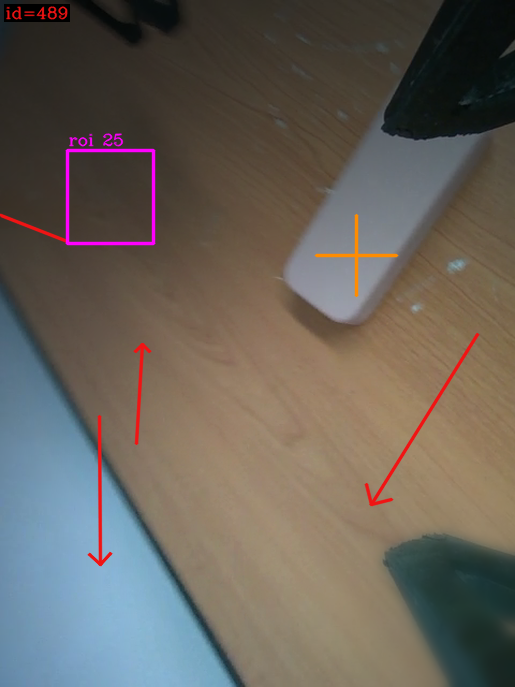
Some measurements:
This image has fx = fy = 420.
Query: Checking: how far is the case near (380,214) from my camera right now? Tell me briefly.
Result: Depth: 284mm.
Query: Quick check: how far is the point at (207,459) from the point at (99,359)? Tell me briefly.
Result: approx 182mm
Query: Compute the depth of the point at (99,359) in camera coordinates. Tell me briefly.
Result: Roughly 477mm.
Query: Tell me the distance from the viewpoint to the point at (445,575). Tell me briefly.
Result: Roughly 80mm from the viewpoint.
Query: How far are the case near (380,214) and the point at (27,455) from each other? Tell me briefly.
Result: Roughly 425mm.
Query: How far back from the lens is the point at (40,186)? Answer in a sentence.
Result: It's roughly 544mm from the lens.
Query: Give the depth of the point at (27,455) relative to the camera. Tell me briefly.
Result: Close to 450mm.
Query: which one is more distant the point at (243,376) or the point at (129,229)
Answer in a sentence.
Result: I think the point at (129,229).
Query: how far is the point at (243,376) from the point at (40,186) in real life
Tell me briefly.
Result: Somewhere around 398mm.
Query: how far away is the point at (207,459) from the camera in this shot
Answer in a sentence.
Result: The depth is 394mm.
